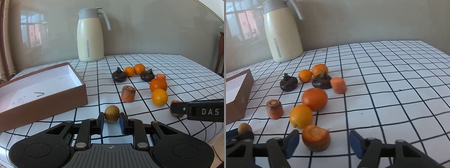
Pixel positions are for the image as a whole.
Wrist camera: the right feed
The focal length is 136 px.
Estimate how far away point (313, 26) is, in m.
0.537
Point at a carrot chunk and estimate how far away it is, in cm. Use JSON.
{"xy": [316, 137], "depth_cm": 15.6}
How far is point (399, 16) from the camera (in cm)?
46.7
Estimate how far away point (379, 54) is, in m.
0.408
